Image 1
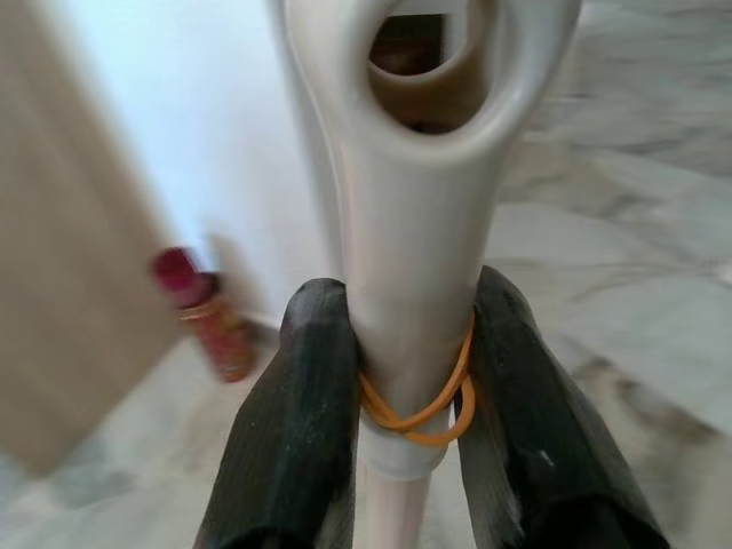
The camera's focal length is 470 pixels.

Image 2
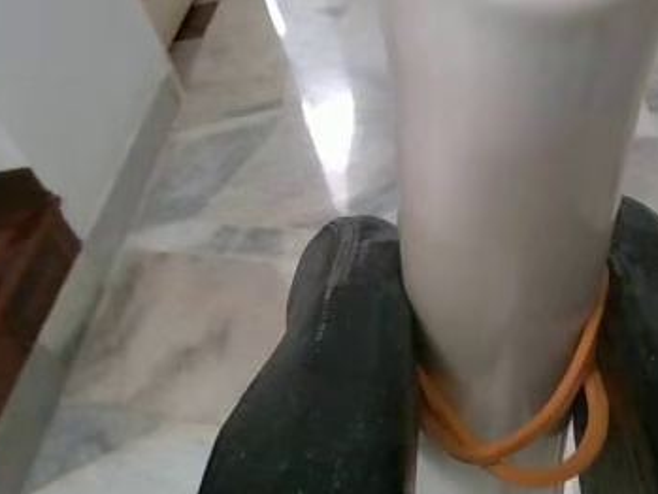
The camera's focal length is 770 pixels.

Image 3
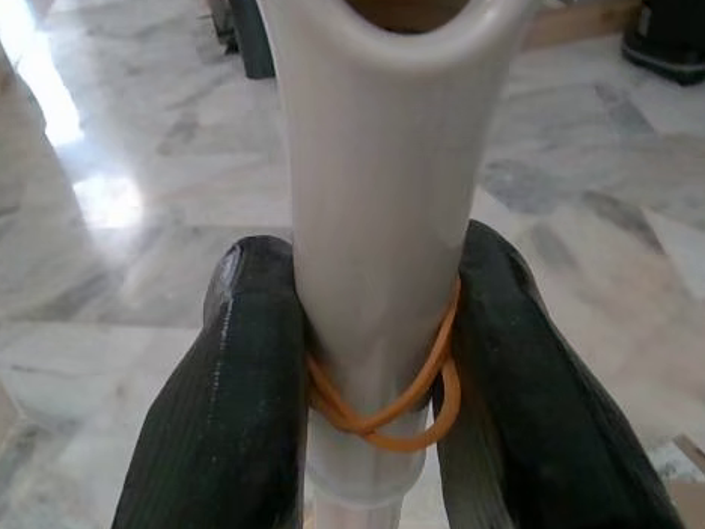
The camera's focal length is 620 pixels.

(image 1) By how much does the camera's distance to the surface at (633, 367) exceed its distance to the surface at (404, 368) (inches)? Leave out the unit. 33.6
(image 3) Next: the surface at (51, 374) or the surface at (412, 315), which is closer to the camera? surface at (412, 315)
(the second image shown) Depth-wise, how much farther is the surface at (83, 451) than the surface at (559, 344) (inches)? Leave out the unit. 40.8
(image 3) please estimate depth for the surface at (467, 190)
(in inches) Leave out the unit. 2.7
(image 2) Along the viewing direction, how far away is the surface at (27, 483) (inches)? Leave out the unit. 43.2
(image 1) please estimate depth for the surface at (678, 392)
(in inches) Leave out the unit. 34.9
